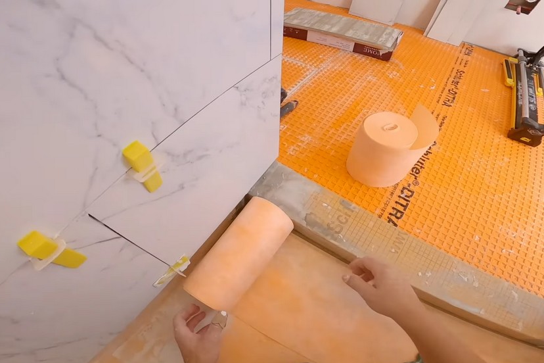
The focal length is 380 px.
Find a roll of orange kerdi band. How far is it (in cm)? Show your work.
Pixel: (240, 255)
Endpoints: (201, 301), (278, 208)
Size in the image = √((278 − 201)² + (301 − 208)²) = 121 px
Physical size ≈ 27.1 cm
Distance = focal length × physical size / size in the image = 380 × 27.1 / 121 = 85.1 cm
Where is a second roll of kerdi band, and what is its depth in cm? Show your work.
Pixel: (390, 146)
Endpoints: (350, 174), (432, 116)
Size in the image = √((432 − 350)² + (174 − 116)²) = 100 px
Physical size ≈ 23.1 cm
Distance = focal length × physical size / size in the image = 380 × 23.1 / 100 = 87.8 cm
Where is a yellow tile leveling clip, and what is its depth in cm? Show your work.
Pixel: (49, 251)
Endpoints: (18, 241), (83, 262)
Size in the image = √((83 − 18)² + (262 − 241)²) = 68 px
Physical size ≈ 9.5 cm
Distance = focal length × physical size / size in the image = 380 × 9.5 / 68 = 53.1 cm
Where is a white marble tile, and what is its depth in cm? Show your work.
Pixel: (202, 170)
Endpoints: (133, 241), (280, 55)
Size in the image = √((280 − 133)² + (241 − 55)²) = 237 px
Physical size ≈ 44.0 cm
Distance = focal length × physical size / size in the image = 380 × 44.0 / 237 = 70.5 cm
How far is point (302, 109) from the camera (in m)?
1.148
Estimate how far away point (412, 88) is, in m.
1.234
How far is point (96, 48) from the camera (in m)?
0.435
